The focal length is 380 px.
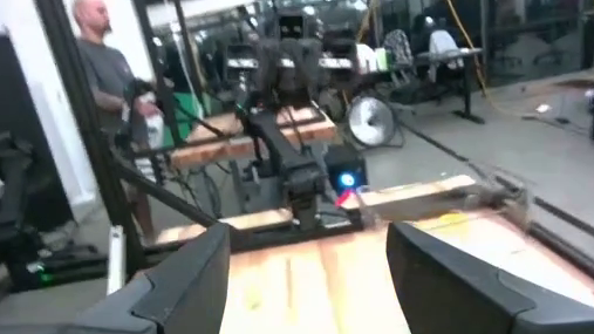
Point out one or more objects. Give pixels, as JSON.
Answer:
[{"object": "person", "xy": [108, 75]}]

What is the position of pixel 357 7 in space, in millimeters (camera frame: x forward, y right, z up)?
(4794, 745, 1965)

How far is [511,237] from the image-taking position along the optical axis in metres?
0.66

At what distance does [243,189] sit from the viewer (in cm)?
317.0

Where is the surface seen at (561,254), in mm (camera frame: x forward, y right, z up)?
(589, 402, -134)

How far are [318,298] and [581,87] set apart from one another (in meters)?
5.78

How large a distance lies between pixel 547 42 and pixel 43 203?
233.17 inches

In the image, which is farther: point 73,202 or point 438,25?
point 438,25

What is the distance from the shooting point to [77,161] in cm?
335.2

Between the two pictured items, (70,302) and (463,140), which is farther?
(463,140)

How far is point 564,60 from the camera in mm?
5088

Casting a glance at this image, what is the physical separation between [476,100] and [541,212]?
3285mm

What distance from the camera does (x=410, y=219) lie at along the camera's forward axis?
0.77 meters

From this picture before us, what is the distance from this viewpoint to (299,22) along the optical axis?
0.54 m

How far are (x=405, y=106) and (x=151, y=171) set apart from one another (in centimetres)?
429.2

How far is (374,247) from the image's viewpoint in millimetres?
702

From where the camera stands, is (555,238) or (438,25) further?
(438,25)

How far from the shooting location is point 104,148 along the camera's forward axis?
0.68 meters
